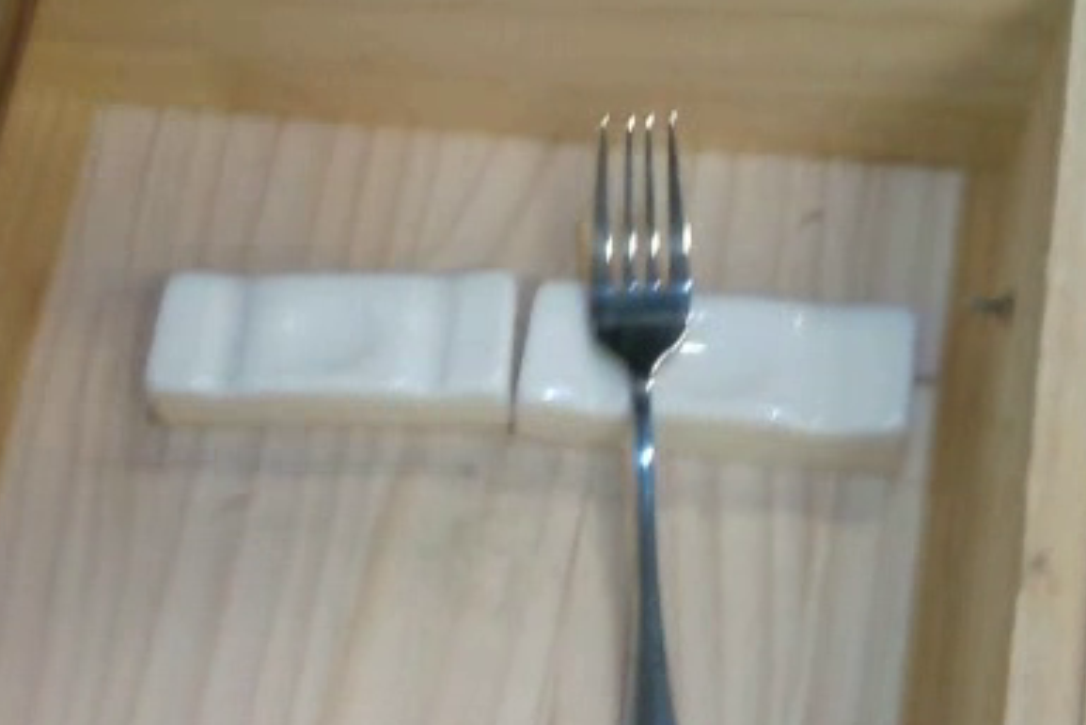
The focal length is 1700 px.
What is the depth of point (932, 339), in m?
0.469
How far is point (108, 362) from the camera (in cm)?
50.9
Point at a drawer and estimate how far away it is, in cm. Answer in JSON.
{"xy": [153, 647], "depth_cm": 48.0}
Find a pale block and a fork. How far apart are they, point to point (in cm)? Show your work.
Pale block: pixel (291, 345), depth ≈ 48.1 cm
Fork: pixel (641, 289), depth ≈ 46.0 cm
Gap in the image plane ≈ 9.6 cm
Depth gap = 48.1 − 46.0 = 2.1 cm
Straight-line distance = √(gap in the image plane² + depth gap²) = √(9.6² + 2.1²) = 9.8 cm
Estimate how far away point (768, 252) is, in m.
0.487
